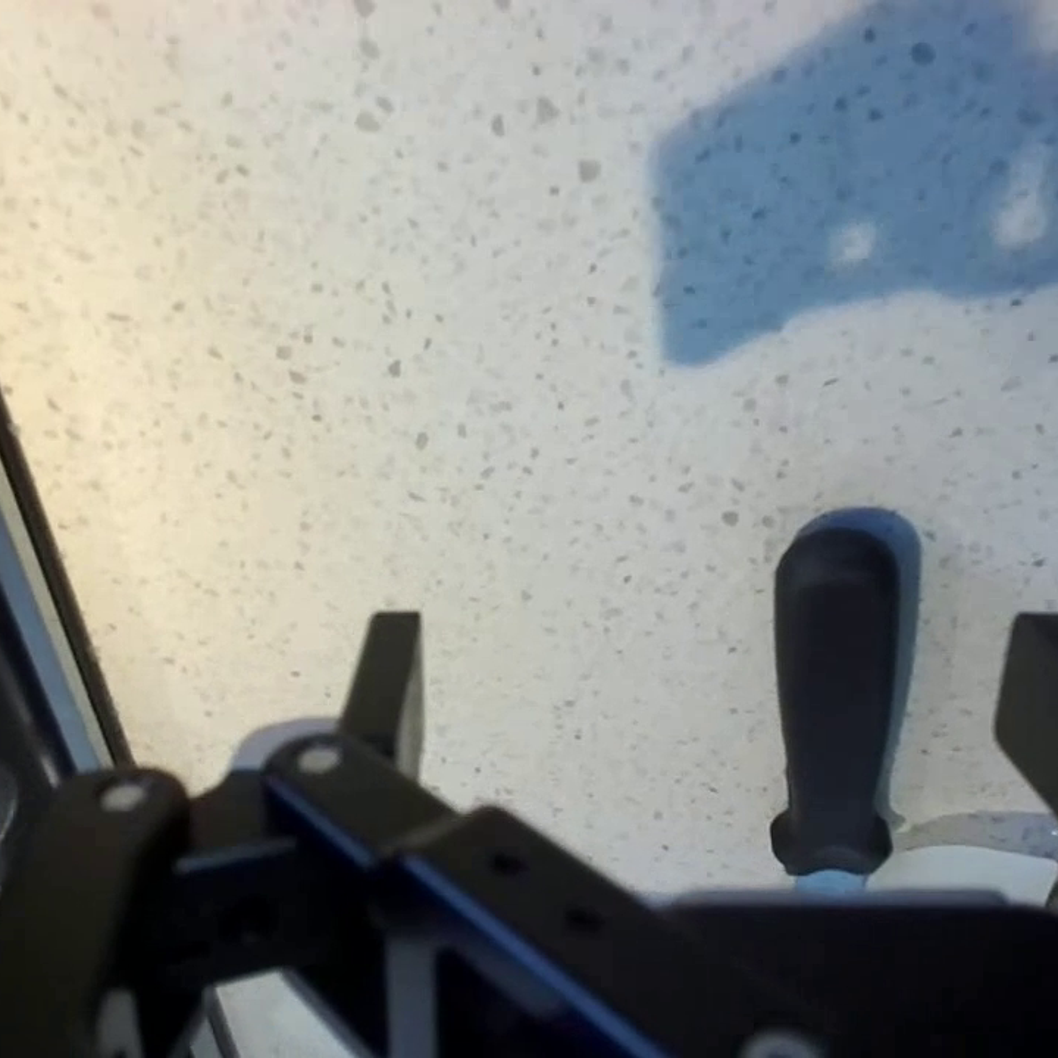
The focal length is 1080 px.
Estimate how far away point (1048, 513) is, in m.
0.252
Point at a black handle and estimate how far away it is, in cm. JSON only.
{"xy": [838, 570], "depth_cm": 24.8}
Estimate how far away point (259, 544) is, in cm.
27.7
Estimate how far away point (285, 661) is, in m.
0.304
